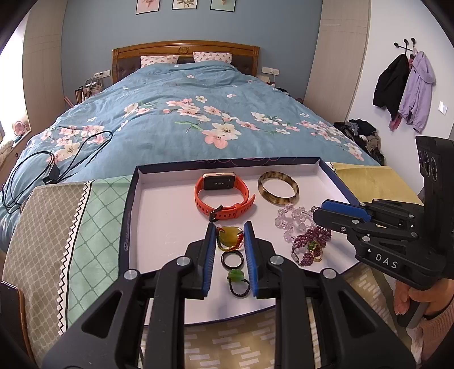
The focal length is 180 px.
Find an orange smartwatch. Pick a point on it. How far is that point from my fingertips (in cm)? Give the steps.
Where the fingertips would meet: at (228, 228), depth ≈ 13.1 cm
Orange smartwatch: at (226, 180), depth ≈ 22.3 cm
Forward = object depth − fingertip depth = 22.3 − 13.1 = 9.2 cm
Right of the fingertips ≈ -0.3 cm
Down from the fingertips ≈ -3.9 cm
Total distance = √(forward² + right² + down²) = √(9.2² + (-0.3)² + (-3.9)²) = 10.0 cm
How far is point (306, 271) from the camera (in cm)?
7.3
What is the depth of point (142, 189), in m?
0.213
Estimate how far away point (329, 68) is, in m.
1.622
